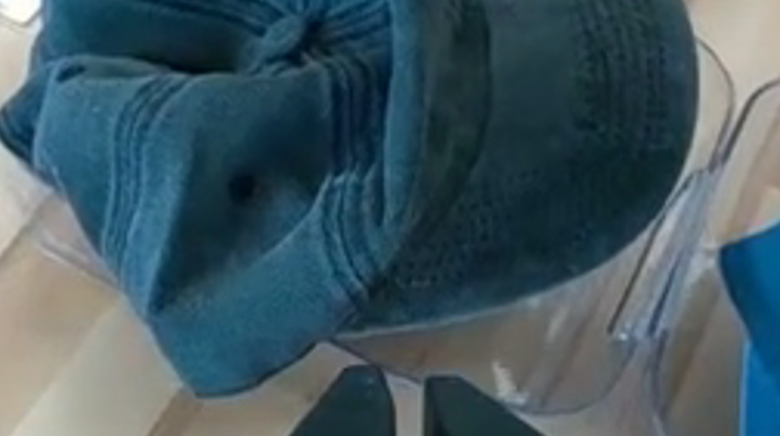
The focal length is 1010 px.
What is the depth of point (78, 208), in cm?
29.4
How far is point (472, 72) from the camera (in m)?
0.288
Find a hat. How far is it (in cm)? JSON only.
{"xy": [351, 112], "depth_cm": 27.6}
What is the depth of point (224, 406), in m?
0.392
